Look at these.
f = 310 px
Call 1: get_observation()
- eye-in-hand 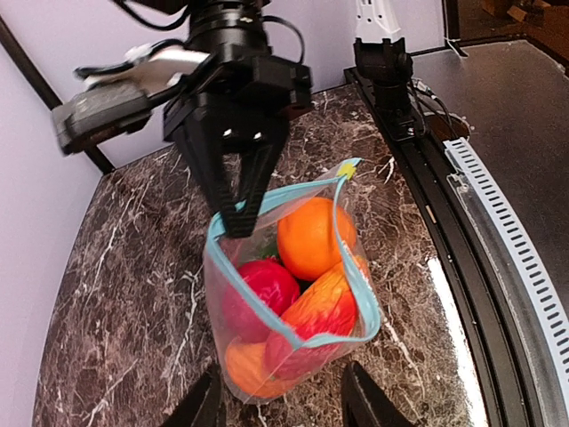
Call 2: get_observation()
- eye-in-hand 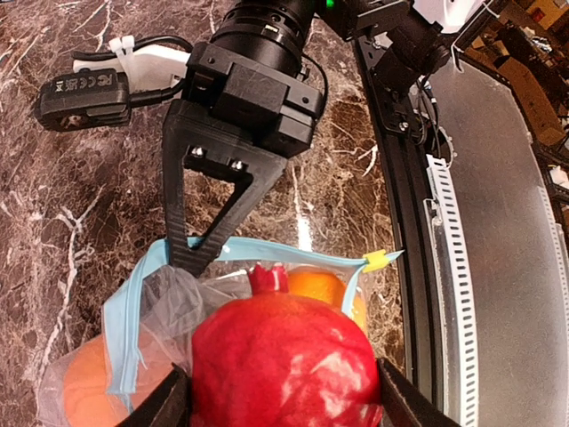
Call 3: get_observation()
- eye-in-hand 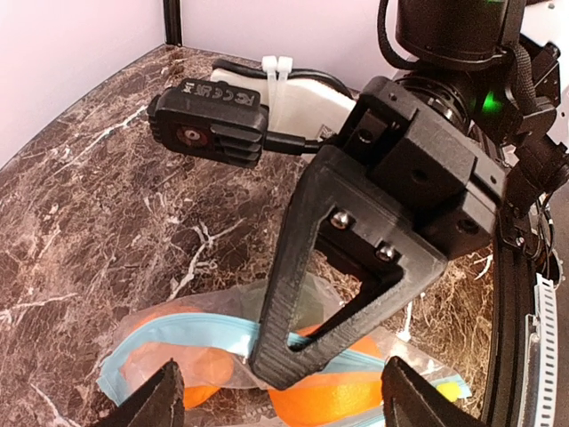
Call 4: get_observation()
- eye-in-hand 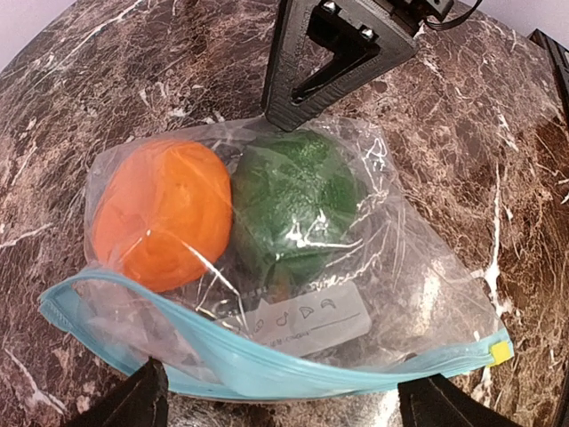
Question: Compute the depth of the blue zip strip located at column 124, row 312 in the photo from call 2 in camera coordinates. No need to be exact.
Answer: roughly 5 inches

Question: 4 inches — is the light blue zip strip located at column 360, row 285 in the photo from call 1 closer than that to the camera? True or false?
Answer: false

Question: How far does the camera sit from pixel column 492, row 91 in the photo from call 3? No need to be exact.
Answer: roughly 6 inches

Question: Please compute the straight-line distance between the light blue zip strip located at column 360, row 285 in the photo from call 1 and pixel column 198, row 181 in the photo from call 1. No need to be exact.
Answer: roughly 5 inches

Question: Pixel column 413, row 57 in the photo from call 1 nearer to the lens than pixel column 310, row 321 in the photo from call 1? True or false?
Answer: false

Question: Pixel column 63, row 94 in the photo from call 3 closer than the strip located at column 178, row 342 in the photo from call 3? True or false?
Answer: false

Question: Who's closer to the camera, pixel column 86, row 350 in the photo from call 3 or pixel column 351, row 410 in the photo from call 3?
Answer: pixel column 351, row 410 in the photo from call 3

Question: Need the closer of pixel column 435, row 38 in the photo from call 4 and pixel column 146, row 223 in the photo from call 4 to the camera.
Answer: pixel column 146, row 223 in the photo from call 4

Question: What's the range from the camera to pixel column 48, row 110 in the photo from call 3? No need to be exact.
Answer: roughly 16 inches

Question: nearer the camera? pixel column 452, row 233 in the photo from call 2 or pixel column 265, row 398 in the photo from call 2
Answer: pixel column 265, row 398 in the photo from call 2

